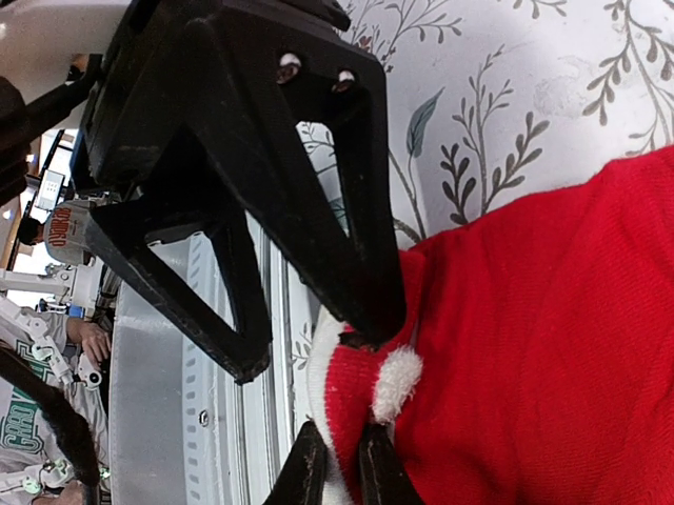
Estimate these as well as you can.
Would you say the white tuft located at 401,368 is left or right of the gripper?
right
